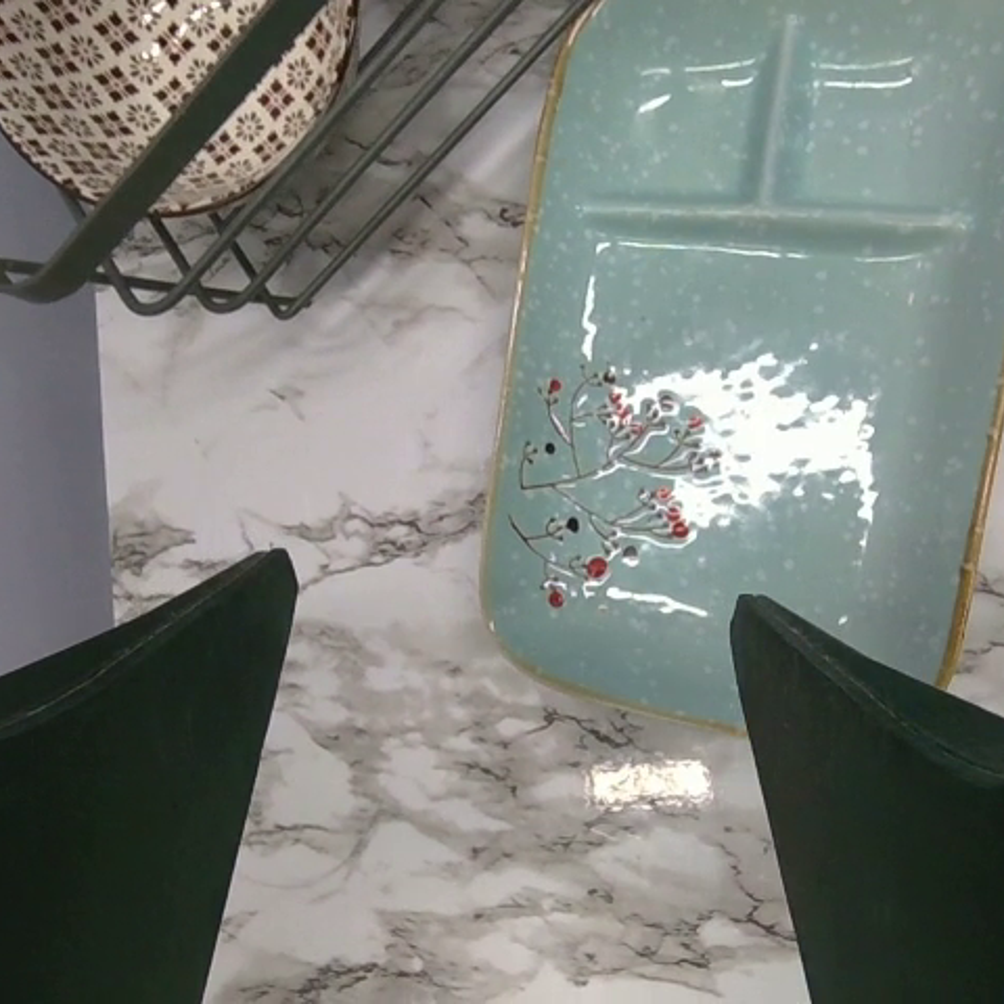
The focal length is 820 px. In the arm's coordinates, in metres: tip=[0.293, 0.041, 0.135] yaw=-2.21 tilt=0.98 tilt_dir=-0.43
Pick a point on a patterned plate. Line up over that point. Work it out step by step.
Patterned plate: at (80, 78)
Going straight down, the gripper lands at: (617, 596)
Gap right in the picture ≈ -0.158 m
Gap up in the picture ≈ 0.162 m
Picture right, in the arm's axes = (cos(yaw), sin(yaw)) = (cos(-2.21), sin(-2.21)) = (-0.597, -0.803)
Picture up, in the arm's axes = (-sin(yaw), cos(yaw)) = (0.803, -0.597)
Move = gap right × picture right + gap up × picture up = -0.158 × (-0.597, -0.803) + 0.162 × (0.803, -0.597) = (0.224, 0.030) m
Target = tip + move = (0.293, 0.041) + (0.224, 0.030) = (0.517, 0.071) m
Length of the move = √(0.224² + 0.030²) = 0.226 m
Lined up before moving (within 0.02 m)? 0.226 ≥ 0.02, so no
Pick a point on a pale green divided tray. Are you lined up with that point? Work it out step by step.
Pale green divided tray: at (787, 193)
Going straight down, the gripper lands at: (617, 596)
Gap right in the picture ≈ 0.053 m
Gap up in the picture ≈ 0.118 m
Picture right, in the arm's axes = (cos(yaw), sin(yaw)) = (cos(-2.21), sin(-2.21)) = (-0.597, -0.803)
Picture up, in the arm's axes = (-sin(yaw), cos(yaw)) = (0.803, -0.597)
Move = gap right × picture right + gap up × picture up = 0.053 × (-0.597, -0.803) + 0.118 × (0.803, -0.597) = (0.063, -0.113) m
Target = tip + move = (0.293, 0.041) + (0.063, -0.113) = (0.356, -0.072) m
Length of the move = √(0.063² + (-0.113)²) = 0.129 m
Lined up (within 0.02 m)? 0.129 ≥ 0.02, so no
